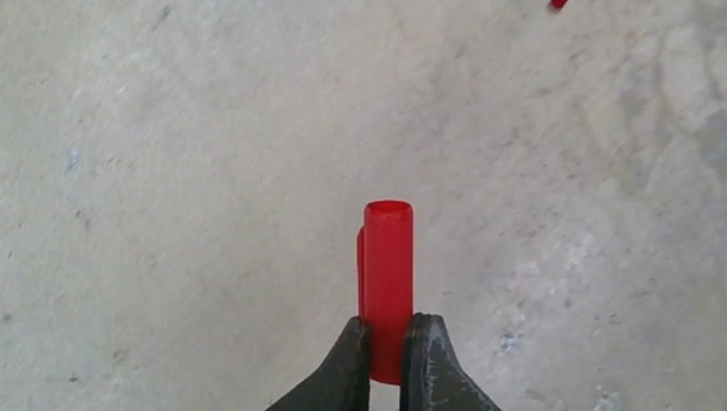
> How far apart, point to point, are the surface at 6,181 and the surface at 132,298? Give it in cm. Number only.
5.0
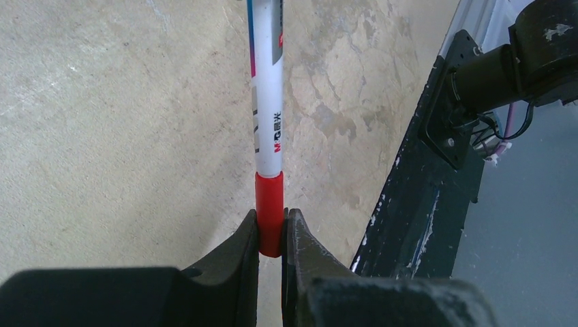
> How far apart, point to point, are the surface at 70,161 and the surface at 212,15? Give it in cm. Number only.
13.7
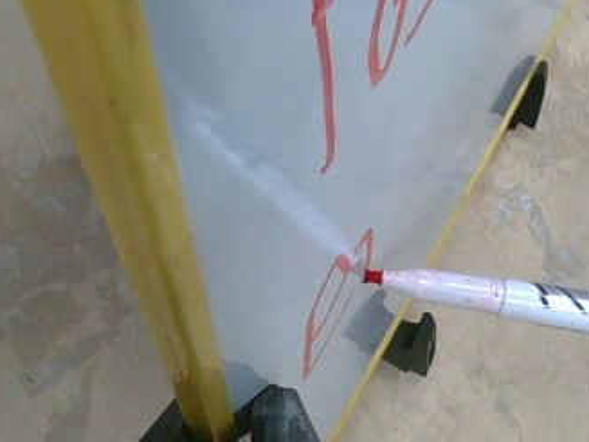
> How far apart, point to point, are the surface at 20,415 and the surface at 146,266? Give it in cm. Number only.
19.6
